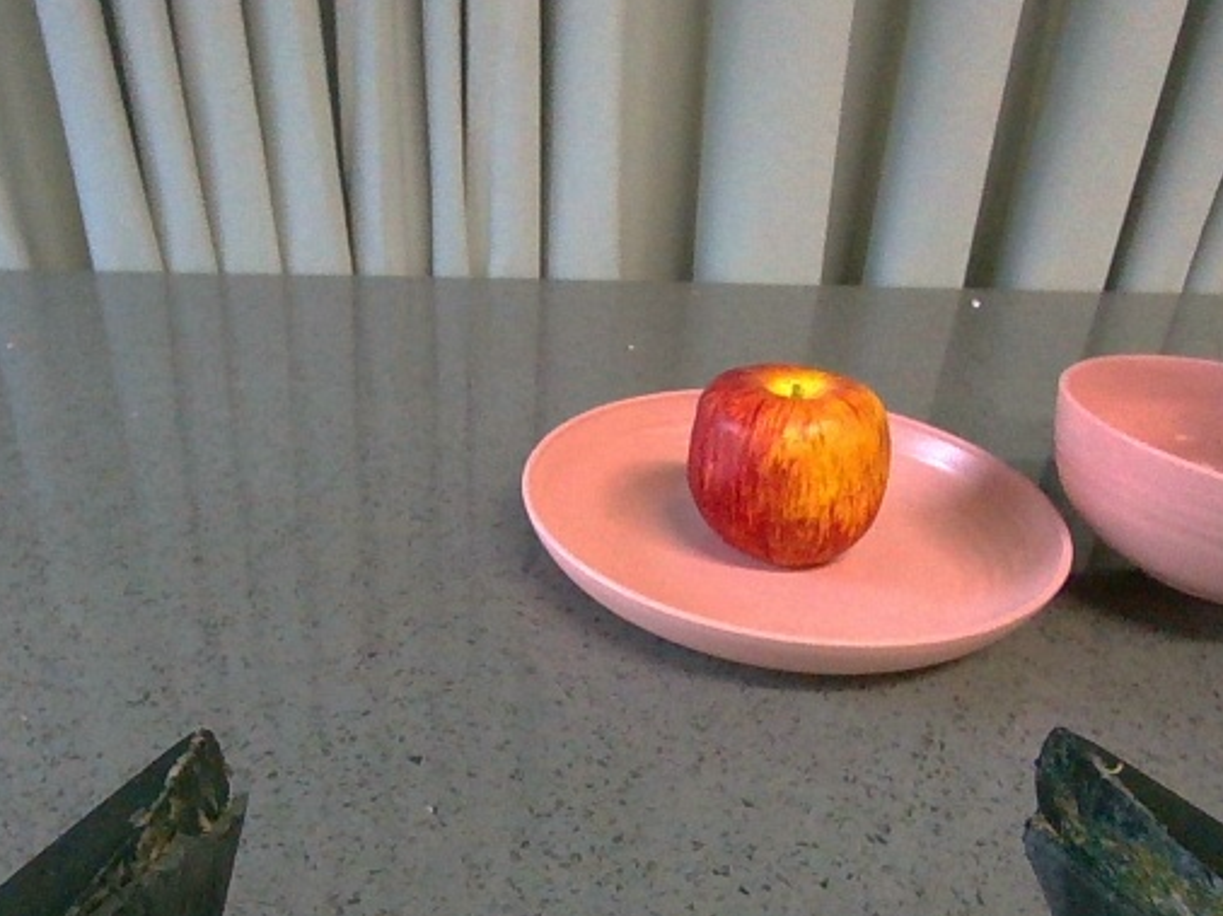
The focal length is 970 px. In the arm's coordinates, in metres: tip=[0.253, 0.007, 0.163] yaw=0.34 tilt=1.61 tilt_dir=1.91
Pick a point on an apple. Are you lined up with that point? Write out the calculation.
Apple: at (789, 441)
Going straight down, the gripper lands: below the image
Error right in the image ≈ 0.078 m
Error up in the image ≈ 0.214 m
Image right, in the arm's axes = (cos(yaw), sin(yaw)) = (cos(0.34), sin(0.34)) = (0.943, 0.333)
Image up, in the arm's axes = (-sin(yaw), cos(yaw)) = (-0.333, 0.943)
Move = error right × image right + error up × image up = 0.078 × (0.943, 0.333) + 0.214 × (-0.333, 0.943) = (0.002, 0.228) m
Goal = tip + move = (0.253, 0.007) + (0.002, 0.228) = (0.255, 0.235) m
Length of the move = √(0.002² + 0.228²) = 0.228 m
Lined up (within 0.02 m)? 0.228 ≥ 0.02, so no
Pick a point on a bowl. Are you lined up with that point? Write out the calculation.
Bowl: at (1161, 412)
Going straight down, the gripper lands: below the image
Error right in the image ≈ 0.250 m
Error up in the image ≈ 0.287 m
Image right, in the arm's axes = (cos(yaw), sin(yaw)) = (cos(0.34), sin(0.34)) = (0.943, 0.333)
Image up, in the arm's axes = (-sin(yaw), cos(yaw)) = (-0.333, 0.943)
Move = error right × image right + error up × image up = 0.250 × (0.943, 0.333) + 0.287 × (-0.333, 0.943) = (0.140, 0.354) m
Goal = tip + move = (0.253, 0.007) + (0.140, 0.354) = (0.393, 0.361) m
Length of the move = √(0.140² + 0.354²) = 0.381 m
Lined up (within 0.02 m)? 0.381 ≥ 0.02, so no
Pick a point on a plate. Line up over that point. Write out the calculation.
Plate: at (960, 557)
Going straight down, the gripper lands: below the image
Error right in the image ≈ 0.153 m
Error up in the image ≈ 0.229 m
Image right, in the arm's axes = (cos(yaw), sin(yaw)) = (cos(0.34), sin(0.34)) = (0.943, 0.333)
Image up, in the arm's axes = (-sin(yaw), cos(yaw)) = (-0.333, 0.943)
Move = error right × image right + error up × image up = 0.153 × (0.943, 0.333) + 0.229 × (-0.333, 0.943) = (0.068, 0.267) m
Goal = tip + move = (0.253, 0.007) + (0.068, 0.267) = (0.321, 0.274) m
Length of the move = √(0.068² + 0.267²) = 0.276 m
Already lined up (within 0.02 m)? 0.276 ≥ 0.02, so no
